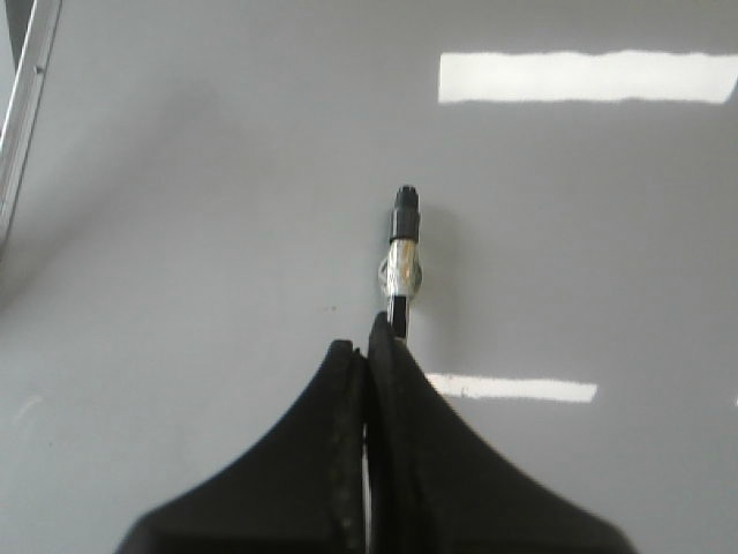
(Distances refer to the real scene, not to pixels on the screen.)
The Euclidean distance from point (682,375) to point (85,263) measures 41.4 centimeters.
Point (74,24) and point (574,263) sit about 43.2 centimeters from each other.
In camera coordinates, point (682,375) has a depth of 38.0 centimeters.
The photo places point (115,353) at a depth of 38.1 centimeters.
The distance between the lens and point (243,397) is 37.4 centimeters.
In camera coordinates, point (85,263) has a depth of 40.0 centimeters.
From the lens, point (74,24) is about 45.9 centimeters away.
